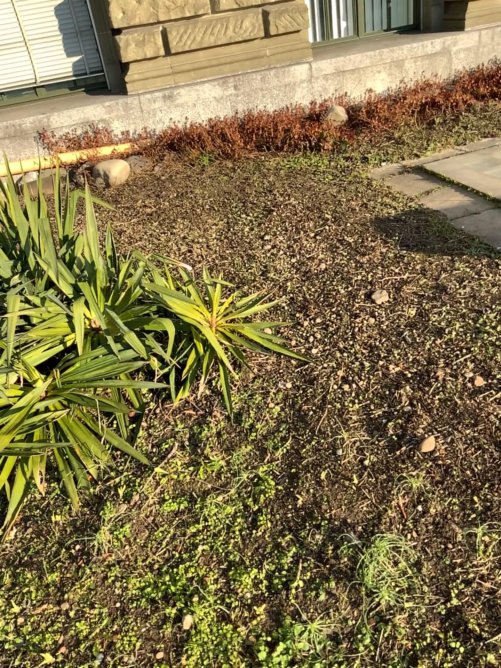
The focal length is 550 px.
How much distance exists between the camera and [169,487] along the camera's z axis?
1787mm

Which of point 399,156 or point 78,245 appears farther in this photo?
point 399,156

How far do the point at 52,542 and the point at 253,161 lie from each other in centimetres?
381

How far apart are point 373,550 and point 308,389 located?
2.33 feet

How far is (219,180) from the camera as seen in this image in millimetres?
4445

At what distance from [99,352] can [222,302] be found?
1.82ft

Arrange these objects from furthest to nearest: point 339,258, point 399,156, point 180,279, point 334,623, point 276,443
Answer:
point 399,156, point 339,258, point 180,279, point 276,443, point 334,623

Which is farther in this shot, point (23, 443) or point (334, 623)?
point (23, 443)

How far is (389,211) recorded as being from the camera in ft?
11.4

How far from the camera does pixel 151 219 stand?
385 centimetres

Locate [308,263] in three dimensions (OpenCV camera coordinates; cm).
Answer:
(32, -34, 298)

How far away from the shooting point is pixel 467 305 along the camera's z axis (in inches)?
93.7

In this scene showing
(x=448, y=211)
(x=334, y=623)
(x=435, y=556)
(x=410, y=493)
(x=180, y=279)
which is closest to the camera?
(x=334, y=623)

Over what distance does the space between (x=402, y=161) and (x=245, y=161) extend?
1326 millimetres

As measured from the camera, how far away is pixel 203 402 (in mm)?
2100

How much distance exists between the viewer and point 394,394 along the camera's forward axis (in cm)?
197

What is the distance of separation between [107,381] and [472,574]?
137 cm

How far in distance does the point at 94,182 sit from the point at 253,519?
379 cm

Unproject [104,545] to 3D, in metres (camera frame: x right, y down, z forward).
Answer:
(-0.43, 0.65, 1.64)

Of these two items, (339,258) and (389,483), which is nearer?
(389,483)

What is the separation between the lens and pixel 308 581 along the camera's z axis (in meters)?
1.45

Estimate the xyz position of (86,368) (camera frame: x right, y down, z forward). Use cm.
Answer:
(-61, 15, 205)

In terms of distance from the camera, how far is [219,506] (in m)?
1.70
